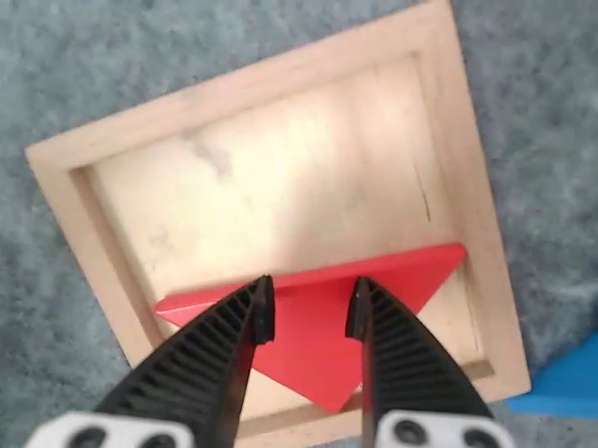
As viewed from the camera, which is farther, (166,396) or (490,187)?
(490,187)

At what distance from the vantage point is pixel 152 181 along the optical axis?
0.14 metres

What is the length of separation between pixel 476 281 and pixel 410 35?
0.07 metres

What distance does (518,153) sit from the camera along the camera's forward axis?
12.3cm

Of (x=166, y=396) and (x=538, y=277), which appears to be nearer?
(x=166, y=396)

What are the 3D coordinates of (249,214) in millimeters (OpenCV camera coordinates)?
(-14, -2, 134)

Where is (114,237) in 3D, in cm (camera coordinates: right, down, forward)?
(-5.8, 0.6, 13.8)

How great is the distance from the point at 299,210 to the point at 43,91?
87 millimetres

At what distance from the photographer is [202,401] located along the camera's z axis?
8.1 centimetres

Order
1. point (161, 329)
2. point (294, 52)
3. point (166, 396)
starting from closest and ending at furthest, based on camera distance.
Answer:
point (166, 396) < point (294, 52) < point (161, 329)

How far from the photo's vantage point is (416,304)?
13.1cm

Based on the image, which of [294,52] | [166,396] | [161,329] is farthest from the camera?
[161,329]

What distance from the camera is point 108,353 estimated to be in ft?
0.50

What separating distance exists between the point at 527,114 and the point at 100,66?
0.409ft

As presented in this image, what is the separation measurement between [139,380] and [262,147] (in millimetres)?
72

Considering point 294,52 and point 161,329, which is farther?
point 161,329

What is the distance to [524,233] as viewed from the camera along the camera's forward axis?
5.04 inches

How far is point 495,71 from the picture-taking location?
11.8 centimetres

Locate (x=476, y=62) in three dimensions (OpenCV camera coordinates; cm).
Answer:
(5.0, -4.4, 11.8)

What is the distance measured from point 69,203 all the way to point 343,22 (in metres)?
0.10

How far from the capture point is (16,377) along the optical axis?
159 millimetres

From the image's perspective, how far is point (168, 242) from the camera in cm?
14.0
